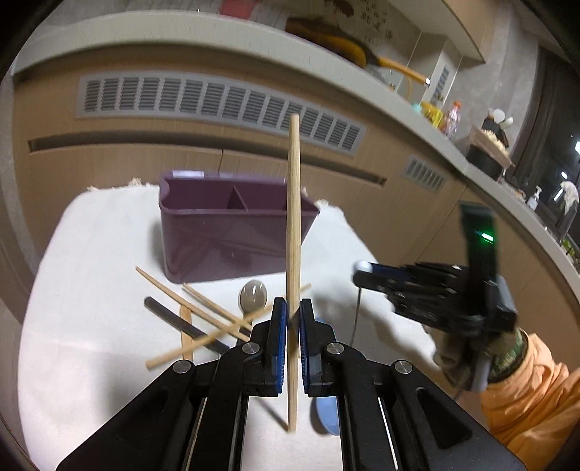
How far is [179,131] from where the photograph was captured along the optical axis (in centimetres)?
31.3

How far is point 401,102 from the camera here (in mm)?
381

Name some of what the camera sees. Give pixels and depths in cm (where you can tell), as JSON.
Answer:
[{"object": "dark utensil", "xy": [174, 319], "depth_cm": 20.1}, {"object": "purple divided caddy", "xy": [217, 232], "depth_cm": 21.8}, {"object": "wooden chopstick", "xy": [293, 217]}, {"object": "grey translucent spoon", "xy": [253, 295], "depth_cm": 26.3}, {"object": "blue spoon", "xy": [326, 416], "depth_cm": 16.9}, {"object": "white cloth", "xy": [90, 272]}]

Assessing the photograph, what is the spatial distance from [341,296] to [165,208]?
268 mm

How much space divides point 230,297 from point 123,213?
229 millimetres

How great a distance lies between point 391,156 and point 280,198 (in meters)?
0.380

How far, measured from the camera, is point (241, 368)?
0.069 meters

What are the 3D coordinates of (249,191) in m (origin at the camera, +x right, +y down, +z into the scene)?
(-0.055, -0.072, 0.292)

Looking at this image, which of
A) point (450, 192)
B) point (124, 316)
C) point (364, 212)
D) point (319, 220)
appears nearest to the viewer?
point (124, 316)

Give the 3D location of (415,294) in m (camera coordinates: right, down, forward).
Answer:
(0.106, 0.042, 0.166)

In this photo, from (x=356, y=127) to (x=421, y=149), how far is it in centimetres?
26.3

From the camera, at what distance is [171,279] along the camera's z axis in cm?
23.6

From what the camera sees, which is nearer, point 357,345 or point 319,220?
point 357,345

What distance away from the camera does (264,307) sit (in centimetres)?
26.1

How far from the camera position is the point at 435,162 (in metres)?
0.592

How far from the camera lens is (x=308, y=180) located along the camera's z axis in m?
0.486

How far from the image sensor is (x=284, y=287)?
0.998ft

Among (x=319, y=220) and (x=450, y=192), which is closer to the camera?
(x=319, y=220)
